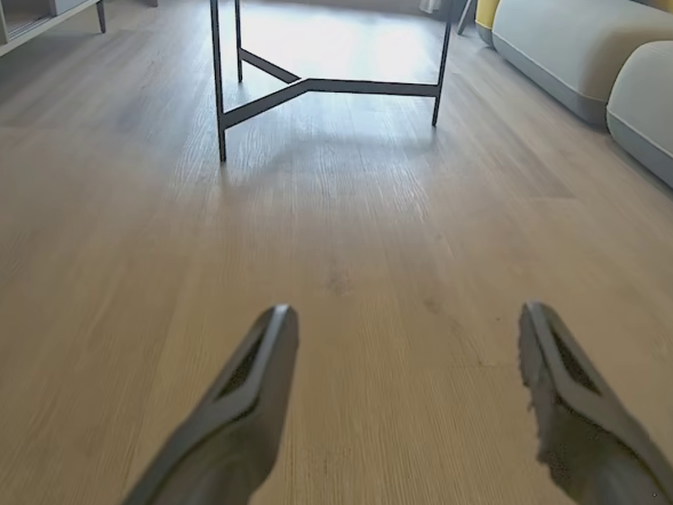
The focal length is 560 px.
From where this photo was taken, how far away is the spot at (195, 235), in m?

approx. 1.15 metres

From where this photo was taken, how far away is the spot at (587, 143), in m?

approx. 1.72 metres

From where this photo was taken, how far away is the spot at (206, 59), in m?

approx. 2.19 metres

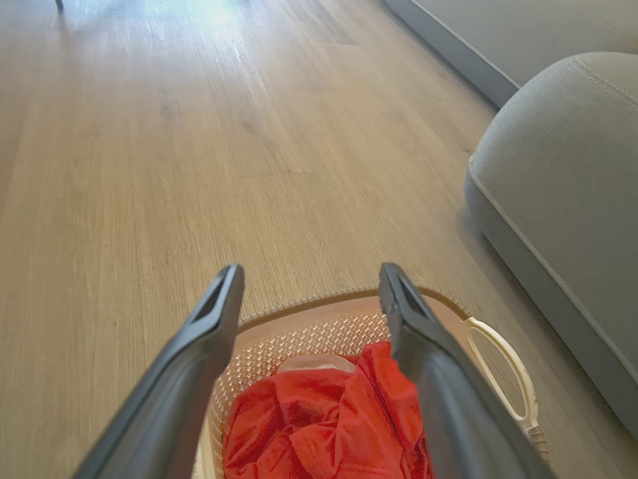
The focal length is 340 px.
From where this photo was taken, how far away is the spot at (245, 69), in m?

approx. 0.91 metres

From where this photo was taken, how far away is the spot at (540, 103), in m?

approx. 0.48 metres

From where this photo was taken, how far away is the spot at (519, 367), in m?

approx. 0.32 metres

